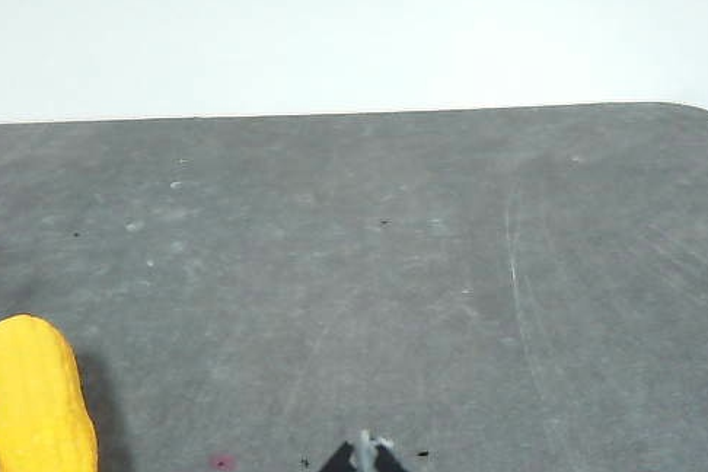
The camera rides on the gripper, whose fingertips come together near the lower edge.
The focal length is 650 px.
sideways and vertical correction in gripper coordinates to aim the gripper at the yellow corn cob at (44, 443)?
left 5.0 inches, then down 2.4 inches
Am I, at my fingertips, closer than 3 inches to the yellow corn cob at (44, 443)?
no
